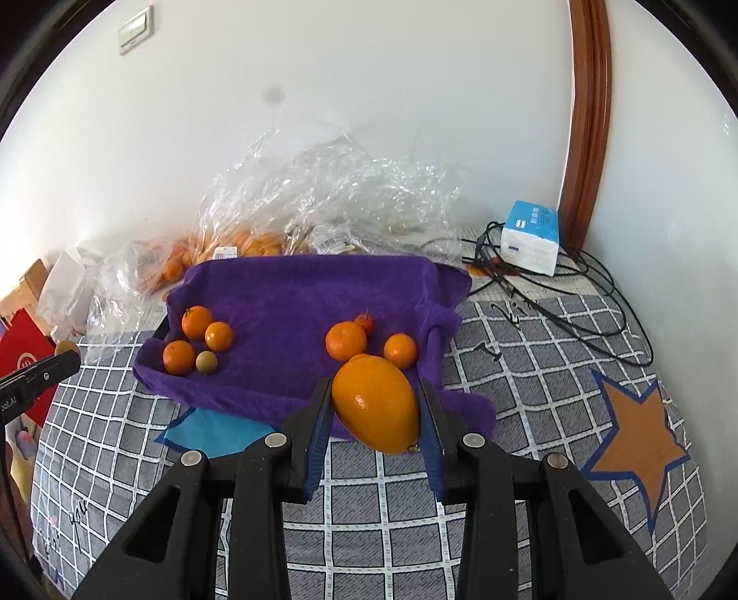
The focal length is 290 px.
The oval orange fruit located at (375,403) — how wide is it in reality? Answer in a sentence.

The real-world width of the oval orange fruit located at (375,403) is close to 1.2in.

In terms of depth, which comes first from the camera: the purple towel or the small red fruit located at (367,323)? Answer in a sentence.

Comparing the purple towel and the small red fruit located at (367,323), the smaller distance from the camera belongs to the small red fruit.

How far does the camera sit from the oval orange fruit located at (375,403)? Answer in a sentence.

The oval orange fruit located at (375,403) lies at roughly 3.9in from the camera.

